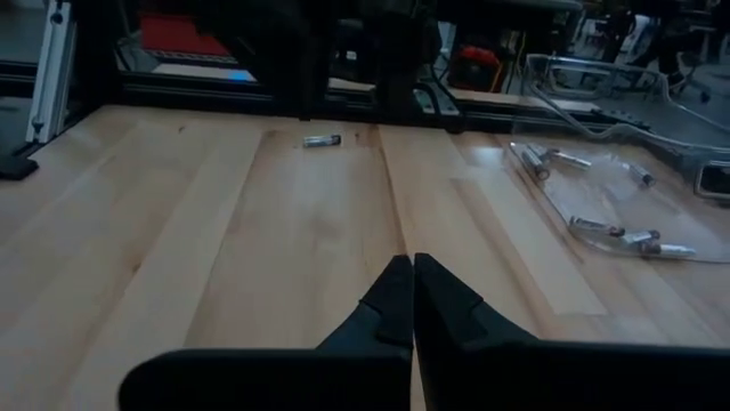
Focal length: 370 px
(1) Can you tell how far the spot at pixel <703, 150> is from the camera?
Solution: Approx. 46.0 cm.
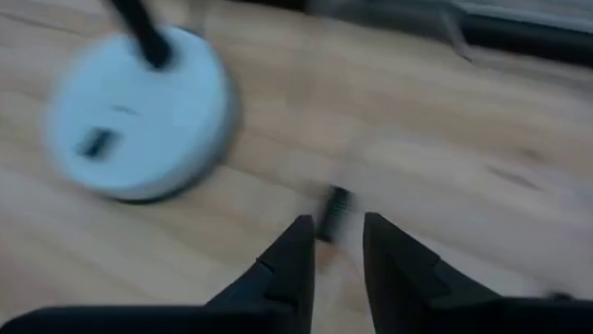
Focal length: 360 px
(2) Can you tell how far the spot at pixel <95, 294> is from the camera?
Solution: Approx. 22.1 cm.
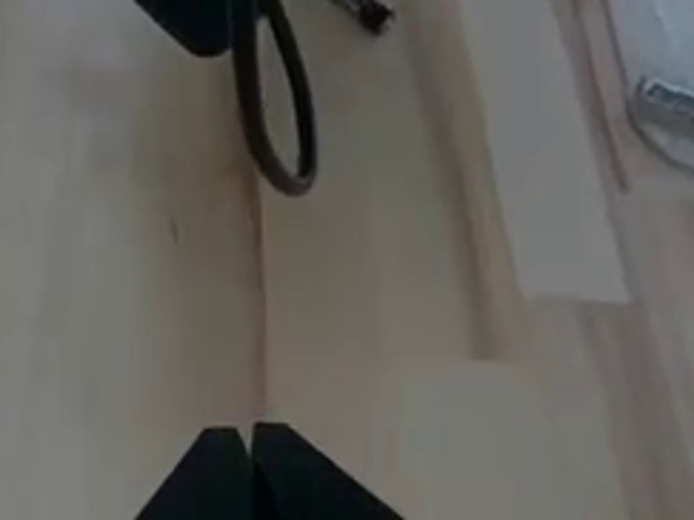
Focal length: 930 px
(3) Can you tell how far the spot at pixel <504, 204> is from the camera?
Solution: Approx. 37.0 cm.
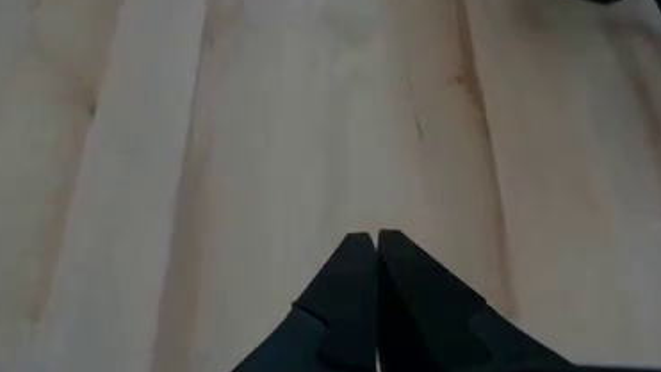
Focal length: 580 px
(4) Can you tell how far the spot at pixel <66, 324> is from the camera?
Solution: Approx. 22.1 cm.
